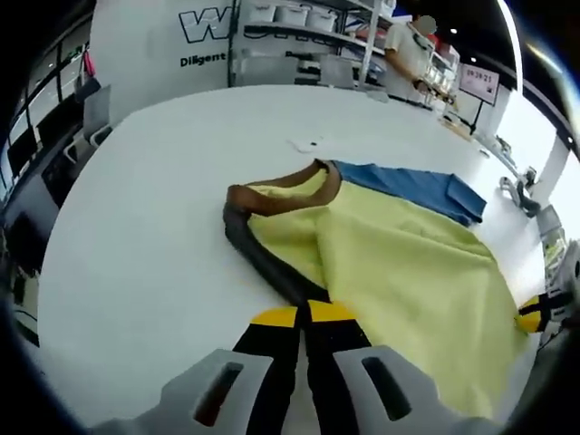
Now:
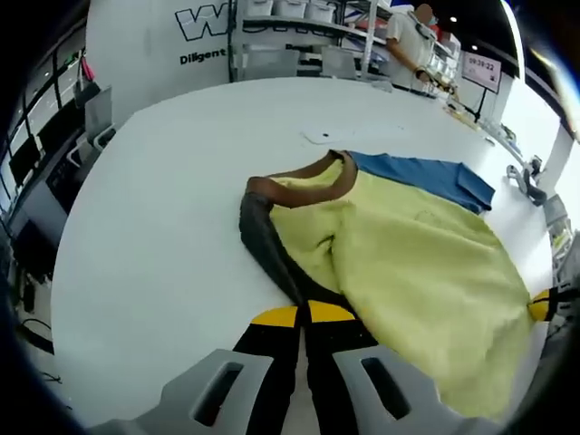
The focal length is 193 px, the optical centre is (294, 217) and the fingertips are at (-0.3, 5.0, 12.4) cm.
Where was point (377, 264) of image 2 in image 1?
[363, 270]
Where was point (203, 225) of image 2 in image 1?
[190, 228]
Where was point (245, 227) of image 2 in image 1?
[228, 232]
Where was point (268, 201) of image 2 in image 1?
[246, 210]
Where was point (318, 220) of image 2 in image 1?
[299, 228]
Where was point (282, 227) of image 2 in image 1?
[261, 235]
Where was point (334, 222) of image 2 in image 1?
[317, 230]
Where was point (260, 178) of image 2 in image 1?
[239, 187]
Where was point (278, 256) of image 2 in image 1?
[266, 260]
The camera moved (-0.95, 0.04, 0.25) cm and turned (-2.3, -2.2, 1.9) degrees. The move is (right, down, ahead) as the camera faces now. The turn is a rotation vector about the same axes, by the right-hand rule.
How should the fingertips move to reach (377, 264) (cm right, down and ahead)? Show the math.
Match in image 1: (363, 270)
Lens distortion: too large to triangulate
Depth ~ 13.1 cm
Right of the camera ~ 6.2 cm
Down from the camera ~ 3.5 cm
Offset = (right, down, depth) - fingertips = (6.2, 3.5, 13.1) - (-0.3, 5.0, 12.4) = (6.5, -1.5, 0.7) cm
Between the fingers? no
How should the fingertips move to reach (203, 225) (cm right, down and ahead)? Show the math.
Match in image 1: (190, 228)
Lens distortion: small
With the camera's turn undone = (190, 228) rotated by (2.3, 2.2, -1.9) degrees = (200, 223)
Disparity in x = 200 - 203 = -3 px, too small to triangulate
Depth ~ 16.1 cm
Right of the camera ~ -8.2 cm
Down from the camera ~ 0.7 cm
Offset = (right, down, depth) - fingertips = (-8.2, 0.7, 16.1) - (-0.3, 5.0, 12.4) = (-7.9, -4.3, 3.7) cm
Between the fingers? no
